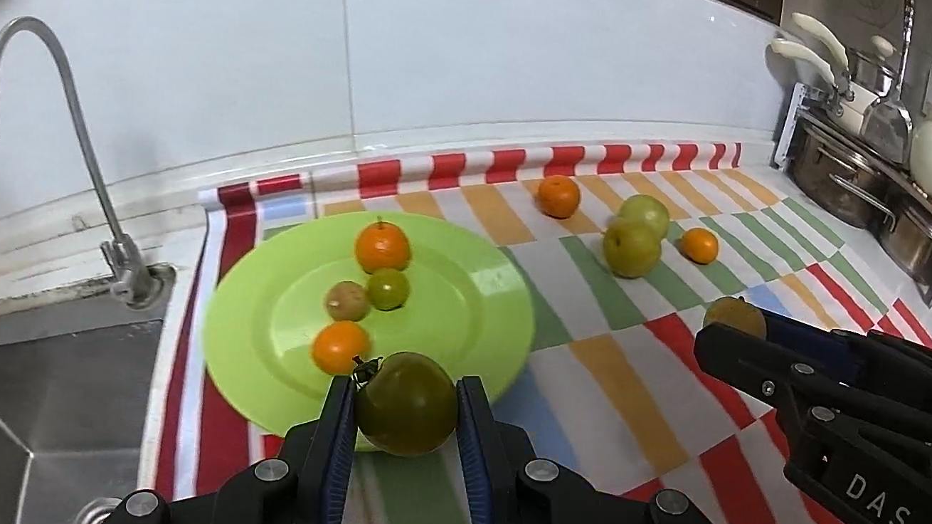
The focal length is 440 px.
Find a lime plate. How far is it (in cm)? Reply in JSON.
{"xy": [482, 307], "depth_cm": 29.2}
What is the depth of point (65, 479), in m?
0.207
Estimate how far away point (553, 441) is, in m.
0.223
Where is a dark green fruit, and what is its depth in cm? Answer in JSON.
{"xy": [405, 414], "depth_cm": 10.6}
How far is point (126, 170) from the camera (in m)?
0.365
